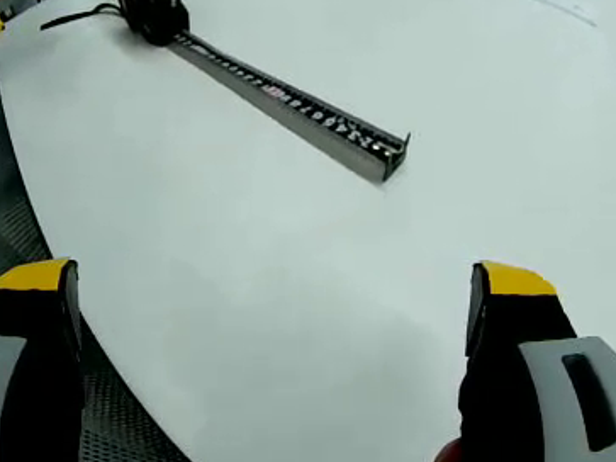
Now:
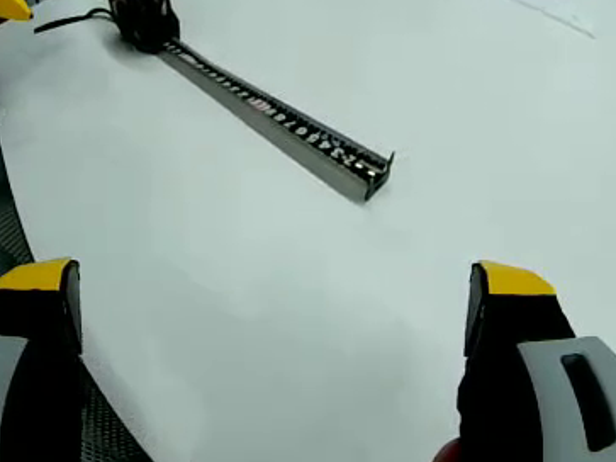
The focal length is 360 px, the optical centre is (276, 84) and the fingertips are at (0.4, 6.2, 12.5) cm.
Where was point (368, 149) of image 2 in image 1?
[384, 131]
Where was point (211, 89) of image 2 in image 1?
[224, 78]
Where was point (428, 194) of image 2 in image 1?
[443, 174]
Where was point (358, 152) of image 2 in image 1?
[375, 134]
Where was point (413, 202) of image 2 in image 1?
[428, 183]
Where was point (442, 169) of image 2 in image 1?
[454, 150]
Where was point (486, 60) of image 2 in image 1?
[492, 47]
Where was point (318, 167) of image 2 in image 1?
[335, 150]
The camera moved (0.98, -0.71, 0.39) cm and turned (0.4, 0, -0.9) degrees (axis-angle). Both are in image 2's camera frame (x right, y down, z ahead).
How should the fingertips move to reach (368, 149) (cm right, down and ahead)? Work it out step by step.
Match in image 1: (384, 131)
Lens distortion: small
Without the rotation = (384, 131) rotated by (-0.4, 0, 0.9) degrees = (383, 135)
Disparity in x = 383 − 368 = 15 px
Pixels from centre = 383 − 276 = 107 px
Depth = (focal length × move right − pixels from centre × move ahead) ÷ disparity = (360 × 0.98 − 107 × 0.39) ÷ 15 = (352.8 − 41.73) ÷ 15 = 311.07 ÷ 15 = 20.7 cm
Right of the camera ≈ 5.5 cm
Down from the camera ≈ 3.9 cm
Offset = (right, down, depth) − fingertips = (5.5, 3.9, 20.7) − (0.4, 6.2, 12.5) = (5.1, -2.3, 8.2) cm
Would closing now pinch that exact spot? no
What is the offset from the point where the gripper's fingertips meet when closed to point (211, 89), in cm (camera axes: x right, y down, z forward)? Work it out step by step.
Match in image 1: (224, 78)
Lens distortion: small
Without the rotation = (224, 78) rotated by (-0.4, 0, 0.9) degrees = (224, 80)
Disparity in x = 224 − 211 = 13 px
Pixels from centre = 224 − 276 = -52 px
Depth = (focal length × move right − pixels from centre × move ahead) ÷ disparity = (360 × 0.98 − (-52) × 0.39) ÷ 13 = (352.8 − (-20.28)) ÷ 13 = 373.08 ÷ 13 = 28.7 cm
Right of the camera = (x − centre x) × depth ÷ focal length = (211 − 276) × 28.7 ÷ 360 = -5.2 cm
Down from the camera = (y − centre y) × depth ÷ focal length = (89 − 84) × 28.7 ÷ 360 = 0.4 cm
Offset = (right, down, depth) − fingertips = (-5.2, 0.4, 28.7) − (0.4, 6.2, 12.5) = (-5.6, -5.8, 16.2) cm
Would closing now pinch that exact spot? no
